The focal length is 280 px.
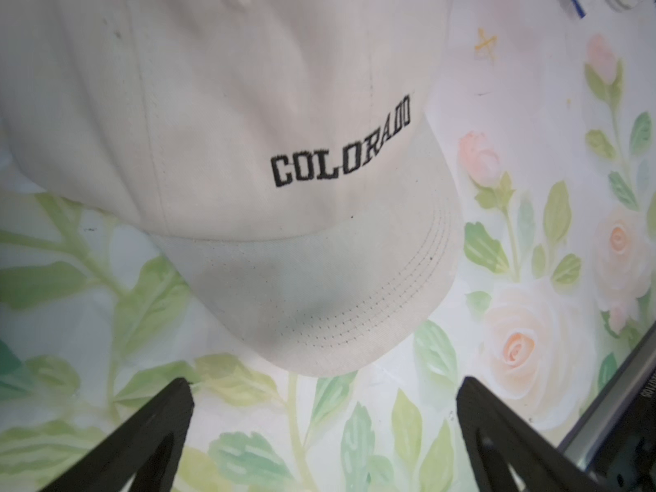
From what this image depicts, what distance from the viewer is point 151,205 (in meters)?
0.115

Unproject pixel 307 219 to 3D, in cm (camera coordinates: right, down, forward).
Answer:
(-1.0, -1.3, 13.7)

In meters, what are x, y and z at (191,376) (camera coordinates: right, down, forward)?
(-0.071, 0.063, 0.145)

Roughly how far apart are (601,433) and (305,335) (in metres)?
0.267

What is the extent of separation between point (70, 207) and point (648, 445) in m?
0.440

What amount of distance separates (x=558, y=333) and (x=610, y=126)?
0.628ft

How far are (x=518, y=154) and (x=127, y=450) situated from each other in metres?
0.278

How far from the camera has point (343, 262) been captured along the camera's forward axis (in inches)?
6.77

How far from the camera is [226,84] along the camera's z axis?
0.088m

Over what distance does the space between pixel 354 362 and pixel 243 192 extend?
116mm

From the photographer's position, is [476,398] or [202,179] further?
[202,179]

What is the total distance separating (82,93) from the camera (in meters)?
0.092

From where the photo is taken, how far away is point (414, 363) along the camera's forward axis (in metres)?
0.184

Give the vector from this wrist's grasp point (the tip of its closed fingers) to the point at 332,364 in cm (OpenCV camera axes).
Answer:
(0.3, 1.9, 7.1)

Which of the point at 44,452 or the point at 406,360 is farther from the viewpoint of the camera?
the point at 406,360

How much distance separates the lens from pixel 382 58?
9.8 cm

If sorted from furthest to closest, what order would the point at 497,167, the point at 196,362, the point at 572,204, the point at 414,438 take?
the point at 572,204 → the point at 497,167 → the point at 414,438 → the point at 196,362

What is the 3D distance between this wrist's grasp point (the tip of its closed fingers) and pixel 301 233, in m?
0.075

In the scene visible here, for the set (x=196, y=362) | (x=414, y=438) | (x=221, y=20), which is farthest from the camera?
(x=414, y=438)

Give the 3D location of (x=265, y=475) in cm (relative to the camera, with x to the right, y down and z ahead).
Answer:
(-3.4, 11.7, 15.4)

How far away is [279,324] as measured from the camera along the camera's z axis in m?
0.159

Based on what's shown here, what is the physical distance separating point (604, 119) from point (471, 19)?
0.527 feet

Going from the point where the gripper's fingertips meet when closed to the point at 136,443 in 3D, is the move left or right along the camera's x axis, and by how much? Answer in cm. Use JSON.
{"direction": "left", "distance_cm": 4.8}

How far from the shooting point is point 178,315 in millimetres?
144

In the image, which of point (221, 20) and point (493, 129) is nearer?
point (221, 20)

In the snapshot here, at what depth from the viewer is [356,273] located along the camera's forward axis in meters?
0.174

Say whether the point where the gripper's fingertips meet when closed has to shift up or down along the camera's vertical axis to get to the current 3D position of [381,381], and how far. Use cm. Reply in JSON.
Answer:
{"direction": "down", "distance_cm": 3.2}
